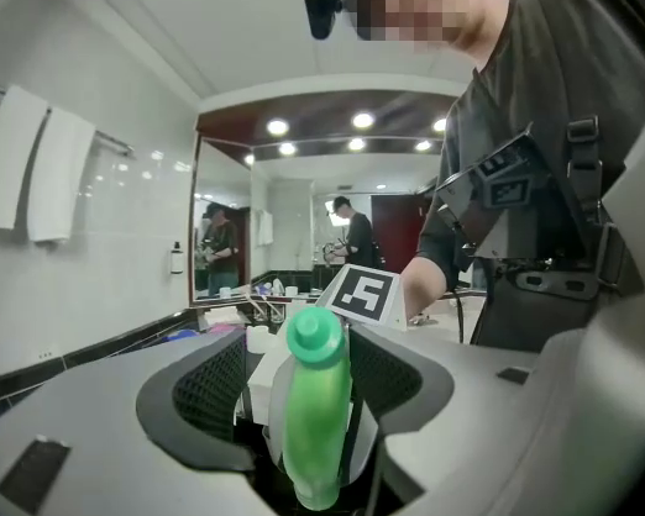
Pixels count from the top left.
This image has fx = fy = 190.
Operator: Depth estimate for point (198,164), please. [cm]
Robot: 90.4 cm.
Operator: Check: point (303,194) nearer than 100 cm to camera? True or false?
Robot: False.
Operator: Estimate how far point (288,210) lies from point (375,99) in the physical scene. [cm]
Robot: 187.6 cm.
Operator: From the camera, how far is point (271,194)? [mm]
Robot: 2405 mm.
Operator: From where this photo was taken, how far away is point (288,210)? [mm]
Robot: 2473 mm.
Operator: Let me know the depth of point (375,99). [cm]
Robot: 77.0 cm.
